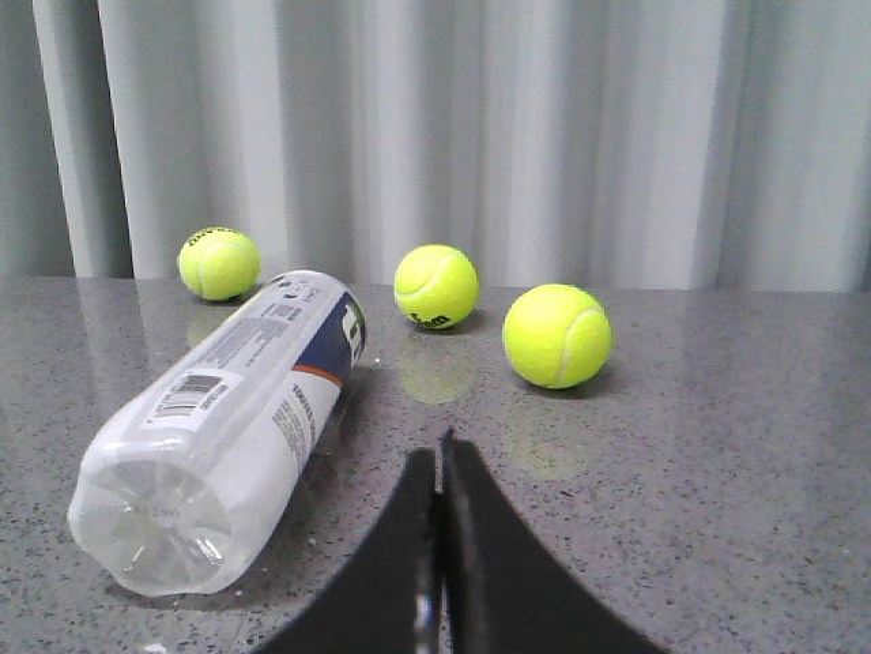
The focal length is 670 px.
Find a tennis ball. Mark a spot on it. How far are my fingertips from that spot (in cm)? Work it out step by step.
Where the fingertips would meet: at (448, 495), depth ~ 11.7 cm
Tennis ball: at (554, 330), depth ~ 39.8 cm
Ahead = object depth - fingertip depth = 39.8 - 11.7 = 28.1 cm
Right of the fingertips ~ 7.0 cm
Down from the fingertips ~ -2.1 cm
Distance = sqrt(ahead**2 + right**2 + down**2) = sqrt(28.1**2 + 7.0**2 + (-2.1)**2) = 29.0 cm
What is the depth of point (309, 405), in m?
0.298
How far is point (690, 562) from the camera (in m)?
0.269
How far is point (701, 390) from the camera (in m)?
0.424
